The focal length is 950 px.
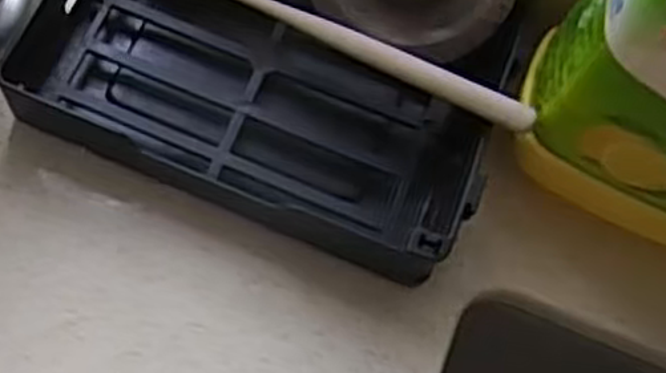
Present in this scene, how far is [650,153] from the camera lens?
34.2cm

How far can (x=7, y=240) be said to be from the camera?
0.368 metres

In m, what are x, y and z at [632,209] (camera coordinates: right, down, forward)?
(0.117, 0.008, 0.402)

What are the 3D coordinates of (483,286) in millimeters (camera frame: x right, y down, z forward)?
(59, 39, 396)

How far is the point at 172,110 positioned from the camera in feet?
1.295

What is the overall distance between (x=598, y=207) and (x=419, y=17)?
0.342ft

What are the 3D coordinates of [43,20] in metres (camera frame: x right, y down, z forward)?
(-0.122, -0.070, 0.388)

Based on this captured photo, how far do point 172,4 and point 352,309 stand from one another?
0.517ft

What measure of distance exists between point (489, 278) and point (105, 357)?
0.508ft

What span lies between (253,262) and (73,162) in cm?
8.5

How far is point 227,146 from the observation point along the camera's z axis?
15.06 inches

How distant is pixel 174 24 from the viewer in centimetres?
40.3

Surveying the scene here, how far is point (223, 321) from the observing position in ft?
1.217

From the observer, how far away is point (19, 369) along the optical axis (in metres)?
0.351

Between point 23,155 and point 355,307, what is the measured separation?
0.148 m

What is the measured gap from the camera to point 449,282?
39.2 centimetres

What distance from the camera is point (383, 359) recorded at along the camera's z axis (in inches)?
14.89

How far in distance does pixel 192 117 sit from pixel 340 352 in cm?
11.2
